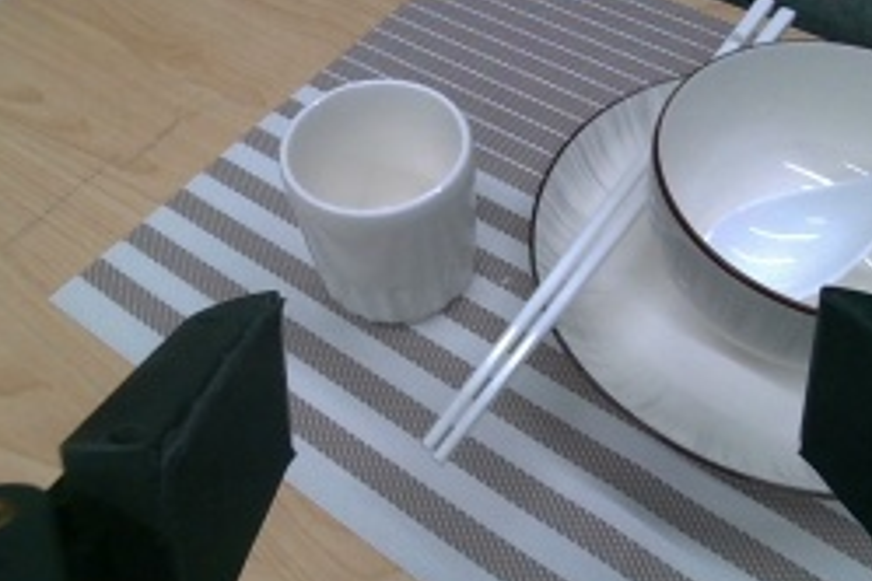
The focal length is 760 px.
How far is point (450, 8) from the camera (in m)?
0.40
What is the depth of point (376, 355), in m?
0.28
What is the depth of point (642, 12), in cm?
38.7
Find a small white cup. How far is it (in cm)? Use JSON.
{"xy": [376, 145], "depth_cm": 28.1}
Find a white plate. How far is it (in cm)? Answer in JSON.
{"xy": [716, 397], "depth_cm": 25.8}
